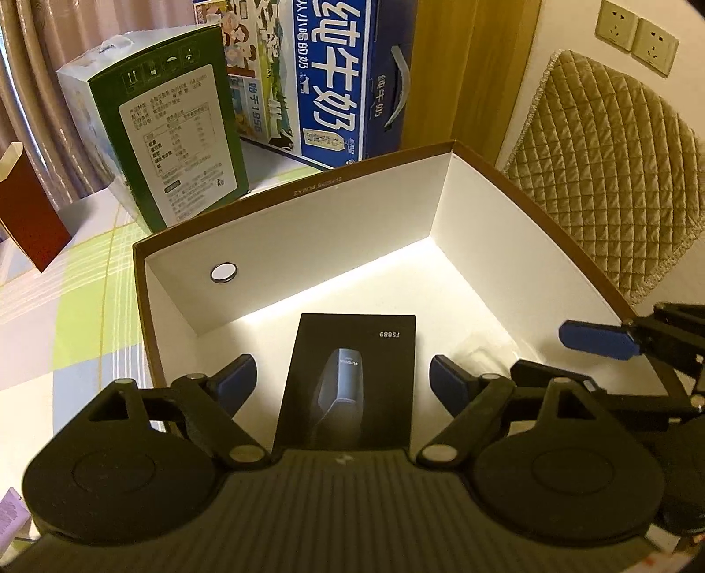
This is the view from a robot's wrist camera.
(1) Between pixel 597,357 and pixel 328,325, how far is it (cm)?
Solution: 19.2 cm.
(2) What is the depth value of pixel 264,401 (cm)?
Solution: 22.4 cm.
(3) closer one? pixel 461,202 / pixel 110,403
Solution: Pixel 110,403.
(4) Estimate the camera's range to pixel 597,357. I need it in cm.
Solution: 17.5 cm.
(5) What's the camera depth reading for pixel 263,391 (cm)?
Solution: 22.9 cm.
